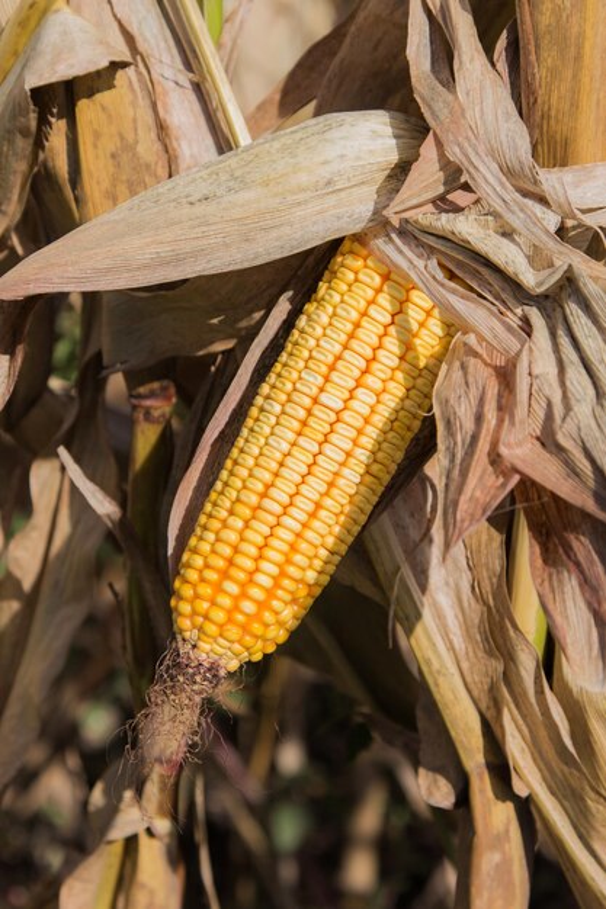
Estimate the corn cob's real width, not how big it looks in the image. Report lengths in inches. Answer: about 2.2 inches
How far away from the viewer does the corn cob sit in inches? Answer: about 23.0 inches
